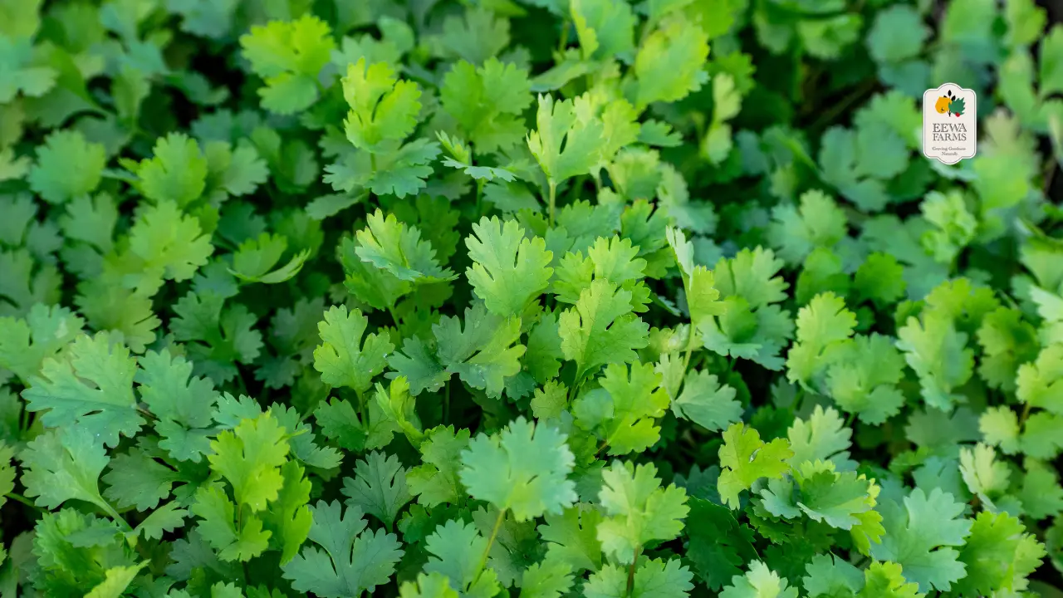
* **the green leaf at (88, 389) depth (inches):** 15
* **direct distance the green stem at (492, 541)–the point at (195, 469) (inches):** 4
* **the green stem at (492, 541) distance from viewpoint (inches):** 14
* **the point at (820, 376) to the green leaf at (88, 389) straight line (inches):** 10
* **the point at (820, 376) depth value (inches):** 16
* **camera depth of the point at (482, 354) (inches):** 15
* **the point at (195, 469) camera depth (inches):** 15
* **lens-to-point at (433, 461) distance (inches):** 14
